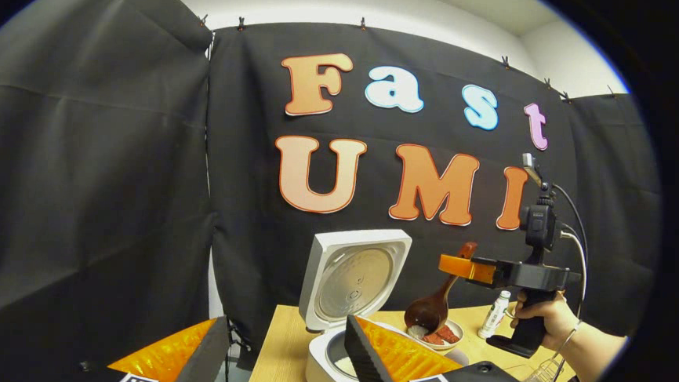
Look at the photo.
(1) Find the depth of the open rice cooker near (x=345, y=373). (Unit: inches) Just the number.
Solution: 13.4
(2) Work out how far the spot at pixel (x=201, y=372) is from the camera's viewpoint. (Unit: inches) Just the number.
Solution: 2.8
(3) For the log: distance between the spot at pixel (x=201, y=372) and the open rice cooker near (x=345, y=373) (inches)? Just the number.
Solution: 15.5
